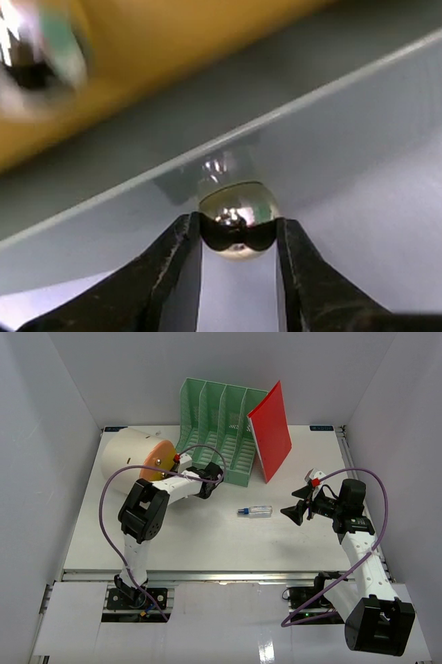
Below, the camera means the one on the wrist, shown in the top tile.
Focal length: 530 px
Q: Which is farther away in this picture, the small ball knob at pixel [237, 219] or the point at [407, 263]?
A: the point at [407, 263]
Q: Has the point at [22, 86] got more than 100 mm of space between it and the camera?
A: nope
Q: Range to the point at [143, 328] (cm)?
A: approx. 7.9 cm
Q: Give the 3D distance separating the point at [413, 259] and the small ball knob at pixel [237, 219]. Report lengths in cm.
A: approx. 7.5 cm
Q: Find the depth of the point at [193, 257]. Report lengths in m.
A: approx. 0.128 m
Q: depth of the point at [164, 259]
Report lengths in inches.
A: approx. 4.3 in
